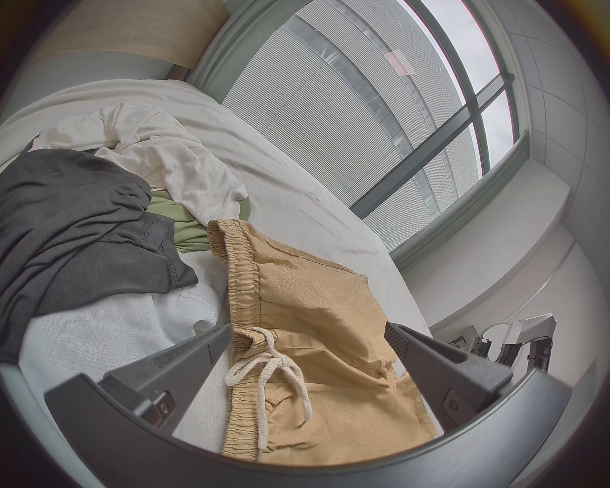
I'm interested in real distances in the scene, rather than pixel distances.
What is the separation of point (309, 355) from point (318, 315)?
0.050 m

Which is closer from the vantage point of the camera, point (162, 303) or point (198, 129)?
point (162, 303)

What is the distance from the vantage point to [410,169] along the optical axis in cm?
114.4

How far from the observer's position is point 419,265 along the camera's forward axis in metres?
1.761

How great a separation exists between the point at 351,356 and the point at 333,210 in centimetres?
69.8

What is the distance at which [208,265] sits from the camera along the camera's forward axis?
6.97 inches

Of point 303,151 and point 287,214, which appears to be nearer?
point 287,214

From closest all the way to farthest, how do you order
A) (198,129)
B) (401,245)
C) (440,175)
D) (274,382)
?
(274,382) → (198,129) → (440,175) → (401,245)

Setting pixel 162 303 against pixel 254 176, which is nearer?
pixel 162 303

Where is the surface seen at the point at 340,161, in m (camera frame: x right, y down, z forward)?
(0.273, -0.631, 1.158)

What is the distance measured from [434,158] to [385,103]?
64.6 centimetres

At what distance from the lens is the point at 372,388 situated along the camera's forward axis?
0.207 meters

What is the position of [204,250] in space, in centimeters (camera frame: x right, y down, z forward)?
(-12.5, 0.8, 18.7)

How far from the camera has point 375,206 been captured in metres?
1.344

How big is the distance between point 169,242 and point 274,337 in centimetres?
14.7

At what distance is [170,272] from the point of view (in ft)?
0.393

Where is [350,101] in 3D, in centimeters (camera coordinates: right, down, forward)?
(31.0, -96.1, 87.0)

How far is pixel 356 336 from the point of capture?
0.189m

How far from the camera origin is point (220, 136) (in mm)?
408

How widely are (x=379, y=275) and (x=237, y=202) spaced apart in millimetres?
627

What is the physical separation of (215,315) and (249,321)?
0.106 ft

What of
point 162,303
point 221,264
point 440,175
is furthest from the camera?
point 440,175

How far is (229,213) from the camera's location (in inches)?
9.20
